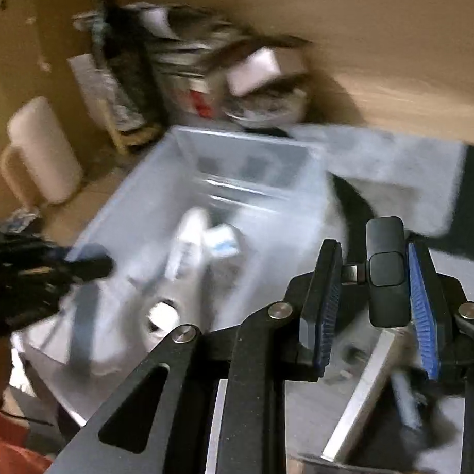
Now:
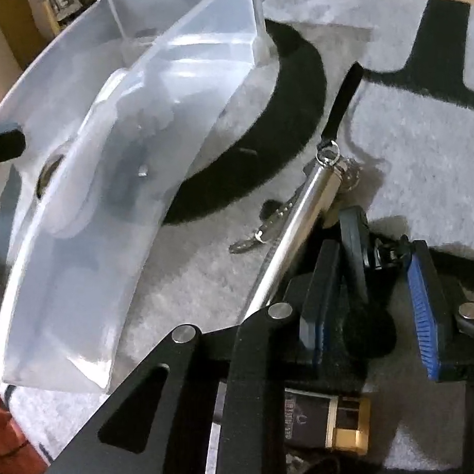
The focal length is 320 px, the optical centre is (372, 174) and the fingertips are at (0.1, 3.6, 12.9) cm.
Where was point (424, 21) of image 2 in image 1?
[460, 177]
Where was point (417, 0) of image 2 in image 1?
[453, 152]
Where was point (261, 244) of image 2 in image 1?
[346, 379]
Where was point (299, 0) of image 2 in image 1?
[352, 147]
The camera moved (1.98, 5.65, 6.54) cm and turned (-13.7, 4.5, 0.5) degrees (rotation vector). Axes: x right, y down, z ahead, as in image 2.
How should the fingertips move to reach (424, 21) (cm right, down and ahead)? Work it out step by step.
In image 1: (460, 177)
Lens distortion: too large to triangulate
Estimated depth ≈ 24.9 cm
Right of the camera ≈ 4.5 cm
Down from the camera ≈ -13.1 cm
From the fingertips = (right, down, depth) - fingertips = (4.5, -13.1, 24.9) - (0.1, 3.6, 12.9) = (4.4, -16.7, 12.0) cm
Between the fingers? no
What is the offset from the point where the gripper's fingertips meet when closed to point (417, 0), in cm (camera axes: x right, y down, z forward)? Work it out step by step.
In image 1: (453, 152)
Lens distortion: too large to triangulate
Estimated depth ≈ 26.9 cm
Right of the camera ≈ 4.3 cm
Down from the camera ≈ -16.5 cm
From the fingertips = (right, down, depth) - fingertips = (4.3, -16.5, 26.9) - (0.1, 3.6, 12.9) = (4.2, -20.1, 14.0) cm
Between the fingers? no
